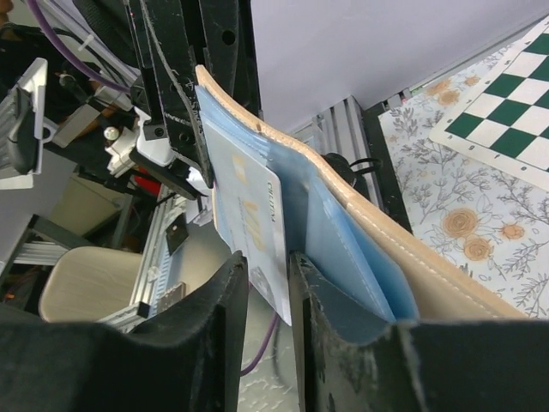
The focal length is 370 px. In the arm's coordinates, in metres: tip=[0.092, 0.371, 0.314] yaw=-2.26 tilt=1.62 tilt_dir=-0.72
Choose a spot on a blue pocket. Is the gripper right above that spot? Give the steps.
Blue pocket: at (333, 236)
Spot straight below the gripper: (268, 255)
Error right in the image ≈ 0.039 m
Error up in the image ≈ -0.022 m, ignoring height (the point only appears above the landing spot because of the viewpoint)
Image right, in the arm's axes = (cos(yaw), sin(yaw)) = (cos(-2.26), sin(-2.26)) = (-0.636, -0.772)
Image up, in the arm's axes = (-sin(yaw), cos(yaw)) = (0.772, -0.636)
Move = error right · image right + error up · image up = 0.039 · (-0.636, -0.772) + (-0.022) · (0.772, -0.636) = (-0.042, -0.016) m
New position = tip + move = (0.092, 0.371) + (-0.042, -0.016) = (0.050, 0.355) m
Length of the move = √((-0.042)² + (-0.016)²) = 0.045 m
Lined up (within 0.02 m)? 0.045 ≥ 0.02, so no
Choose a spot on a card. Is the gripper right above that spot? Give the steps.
Card: at (246, 193)
Spot straight below the gripper: (268, 255)
Error right in the image ≈ 0.007 m, ignoring height (the point only appears left of the landing spot because of the viewpoint)
Error up in the image ≈ 0.014 m
Image right, in the arm's axes = (cos(yaw), sin(yaw)) = (cos(-2.26), sin(-2.26)) = (-0.636, -0.772)
Image up, in the arm's axes = (-sin(yaw), cos(yaw)) = (0.772, -0.636)
Move = error right · image right + error up · image up = 0.007 · (-0.636, -0.772) + 0.014 · (0.772, -0.636) = (0.006, -0.014) m
New position = tip + move = (0.092, 0.371) + (0.006, -0.014) = (0.098, 0.357) m
Length of the move = √(0.006² + (-0.014)²) = 0.015 m
Lined up (within 0.02 m)? 0.015 < 0.02, so yes
